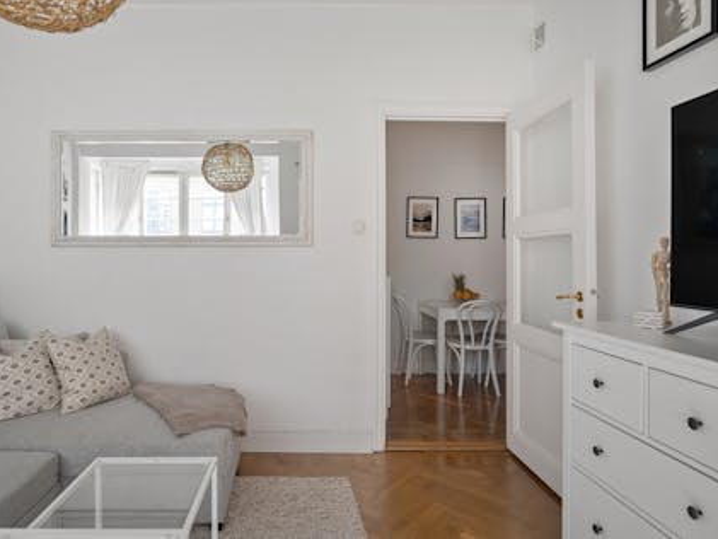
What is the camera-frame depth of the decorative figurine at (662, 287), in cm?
175.4
